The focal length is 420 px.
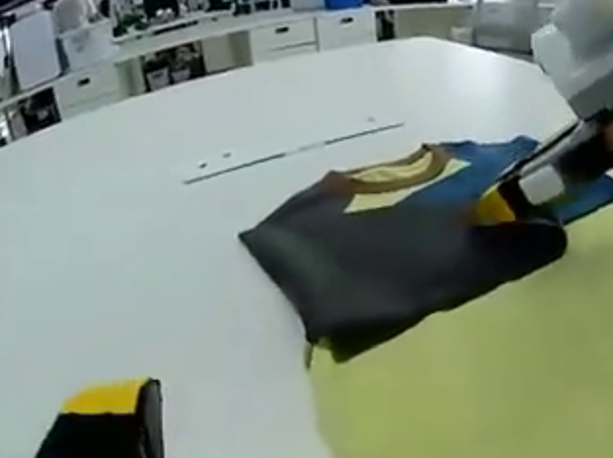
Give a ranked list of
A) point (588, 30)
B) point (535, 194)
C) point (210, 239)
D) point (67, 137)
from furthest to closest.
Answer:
1. point (67, 137)
2. point (210, 239)
3. point (535, 194)
4. point (588, 30)

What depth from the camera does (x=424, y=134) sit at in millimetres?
494

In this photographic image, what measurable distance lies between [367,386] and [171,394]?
12.0 centimetres

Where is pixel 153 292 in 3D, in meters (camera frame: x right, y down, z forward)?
(-0.125, 0.051, 0.316)

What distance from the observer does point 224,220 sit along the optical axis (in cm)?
39.0

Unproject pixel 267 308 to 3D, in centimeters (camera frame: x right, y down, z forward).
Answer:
(-2.8, 5.5, 28.4)

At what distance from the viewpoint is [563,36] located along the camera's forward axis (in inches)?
7.62

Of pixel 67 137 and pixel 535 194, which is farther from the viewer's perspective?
pixel 67 137

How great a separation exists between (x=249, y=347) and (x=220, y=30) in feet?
7.789

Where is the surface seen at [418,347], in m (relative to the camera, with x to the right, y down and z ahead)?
(0.063, 0.070, 0.229)

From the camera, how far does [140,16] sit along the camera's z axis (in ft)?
15.161

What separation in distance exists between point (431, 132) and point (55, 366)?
0.480 meters

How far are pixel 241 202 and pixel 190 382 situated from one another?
210 millimetres

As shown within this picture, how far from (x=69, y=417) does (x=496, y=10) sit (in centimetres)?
311.7

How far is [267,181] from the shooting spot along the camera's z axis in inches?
17.43

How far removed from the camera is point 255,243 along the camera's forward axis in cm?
34.1

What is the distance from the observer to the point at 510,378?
0.646 ft

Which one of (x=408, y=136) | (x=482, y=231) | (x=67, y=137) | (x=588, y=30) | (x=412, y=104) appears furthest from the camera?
(x=67, y=137)

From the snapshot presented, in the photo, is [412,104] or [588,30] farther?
[412,104]

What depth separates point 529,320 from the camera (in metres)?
0.228

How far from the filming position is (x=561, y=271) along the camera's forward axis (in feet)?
0.835

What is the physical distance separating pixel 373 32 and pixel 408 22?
1.142 meters

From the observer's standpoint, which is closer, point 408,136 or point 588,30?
point 588,30
